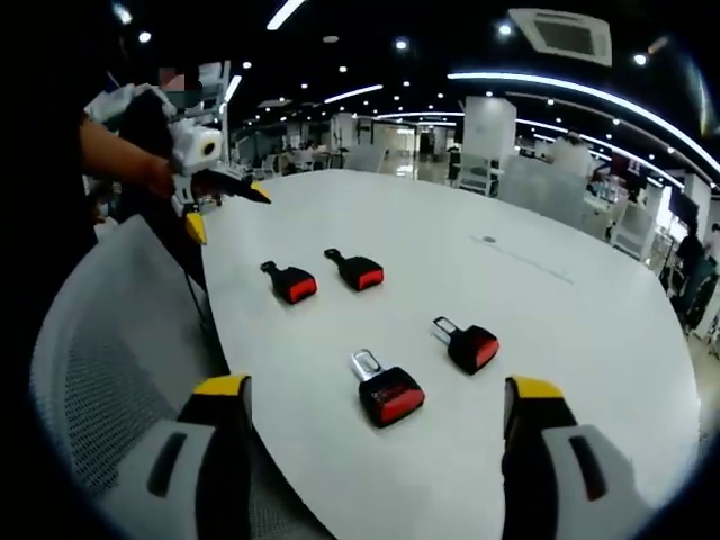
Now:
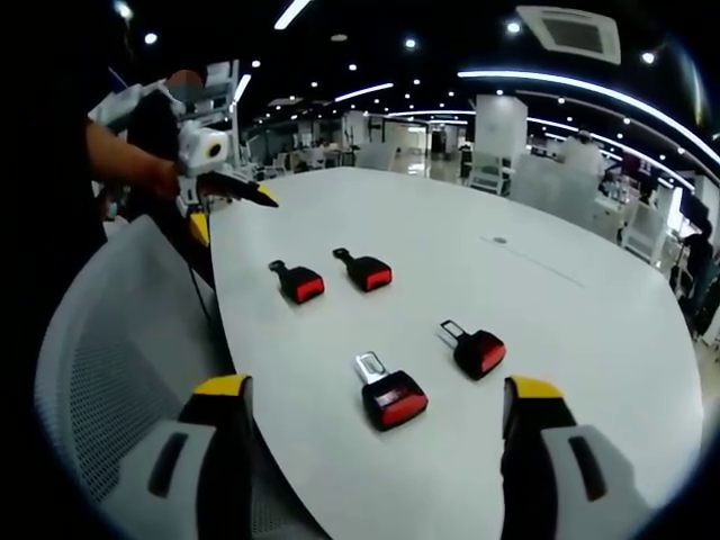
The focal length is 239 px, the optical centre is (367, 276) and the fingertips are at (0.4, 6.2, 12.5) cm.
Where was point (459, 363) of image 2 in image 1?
[453, 359]
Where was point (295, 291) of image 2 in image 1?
[287, 292]
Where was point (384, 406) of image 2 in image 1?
[381, 403]
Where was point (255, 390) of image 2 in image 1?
[254, 390]
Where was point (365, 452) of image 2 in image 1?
[362, 450]
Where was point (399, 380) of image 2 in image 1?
[396, 376]
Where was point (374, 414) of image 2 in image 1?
[371, 411]
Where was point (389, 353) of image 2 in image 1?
[383, 351]
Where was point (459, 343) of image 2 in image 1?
[452, 339]
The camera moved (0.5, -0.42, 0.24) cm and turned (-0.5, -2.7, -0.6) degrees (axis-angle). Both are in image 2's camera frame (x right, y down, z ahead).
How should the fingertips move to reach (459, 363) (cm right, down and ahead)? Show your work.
Match in image 1: (453, 359)
Lens distortion: small
Corrected for the turn = (453, 359) rotated by (0.5, 2.7, 0.6) degrees = (465, 359)
Shift in x = 465 - 459 = 6 px, too small to triangulate
Depth ~ 24.1 cm
Right of the camera ~ 10.3 cm
Down from the camera ~ 9.8 cm
From the fingertips = (right, down, depth) - fingertips = (10.3, 9.8, 24.1) - (0.4, 6.2, 12.5) = (9.9, 3.6, 11.6) cm
Would the fingertips close on that exact spot? no
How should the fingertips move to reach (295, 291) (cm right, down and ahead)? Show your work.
Match in image 1: (287, 292)
Lens distortion: small
Corrected for the turn = (287, 292) rotated by (0.5, 2.7, 0.6) degrees = (299, 289)
Shift in x = 299 - 295 = 4 px, too small to triangulate
Depth ~ 33.3 cm
Right of the camera ~ -10.5 cm
Down from the camera ~ 2.2 cm
From the fingertips = (right, down, depth) - fingertips = (-10.5, 2.2, 33.3) - (0.4, 6.2, 12.5) = (-10.9, -4.0, 20.8) cm
Would the fingertips close on that exact spot? no
